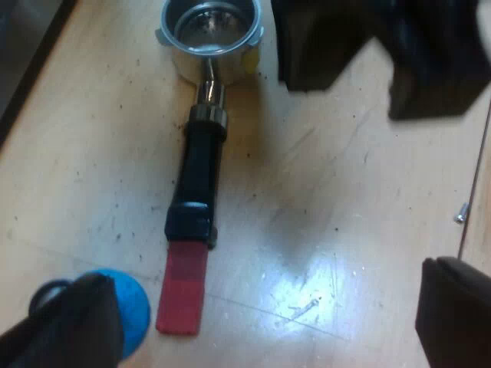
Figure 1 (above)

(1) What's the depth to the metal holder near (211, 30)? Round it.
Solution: 12 inches.
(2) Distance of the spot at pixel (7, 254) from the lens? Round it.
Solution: 11 inches.
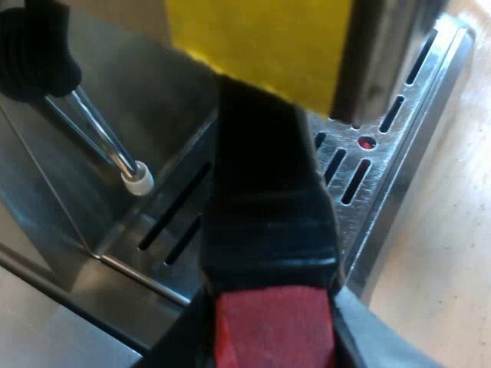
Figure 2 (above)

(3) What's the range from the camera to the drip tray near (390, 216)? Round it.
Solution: 10 inches.
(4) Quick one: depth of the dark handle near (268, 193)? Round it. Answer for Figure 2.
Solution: 4 inches.
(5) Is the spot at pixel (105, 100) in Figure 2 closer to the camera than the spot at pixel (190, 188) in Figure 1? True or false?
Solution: True.
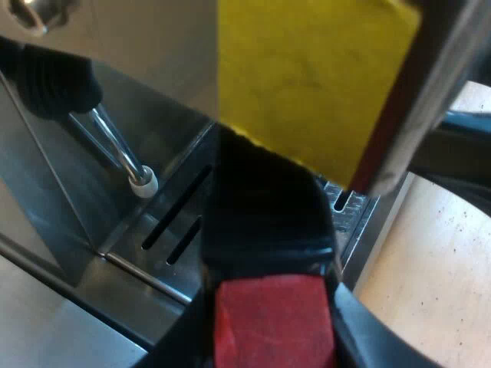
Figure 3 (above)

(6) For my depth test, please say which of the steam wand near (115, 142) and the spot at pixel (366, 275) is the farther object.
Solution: The spot at pixel (366, 275).
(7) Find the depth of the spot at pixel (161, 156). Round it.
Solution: 10 inches.
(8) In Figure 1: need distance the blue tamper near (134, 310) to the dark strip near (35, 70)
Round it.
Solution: 7 inches.
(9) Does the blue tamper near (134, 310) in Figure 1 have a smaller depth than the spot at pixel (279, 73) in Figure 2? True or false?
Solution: False.
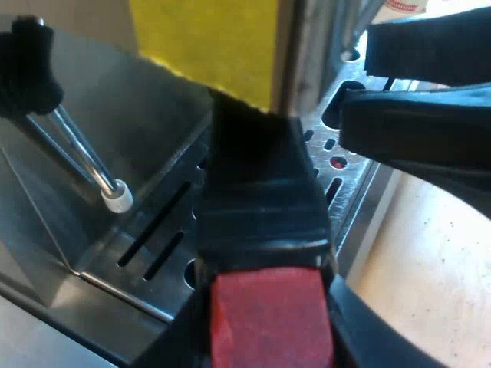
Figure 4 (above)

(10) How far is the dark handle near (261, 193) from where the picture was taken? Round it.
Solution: 4 inches.
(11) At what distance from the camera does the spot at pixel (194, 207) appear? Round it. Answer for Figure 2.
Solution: 10 inches.
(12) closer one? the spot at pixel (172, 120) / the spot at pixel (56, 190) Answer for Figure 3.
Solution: The spot at pixel (56, 190).
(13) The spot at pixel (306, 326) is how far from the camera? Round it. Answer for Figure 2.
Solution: 3 inches.
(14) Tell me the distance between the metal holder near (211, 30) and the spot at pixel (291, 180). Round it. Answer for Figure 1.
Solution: 4 inches.
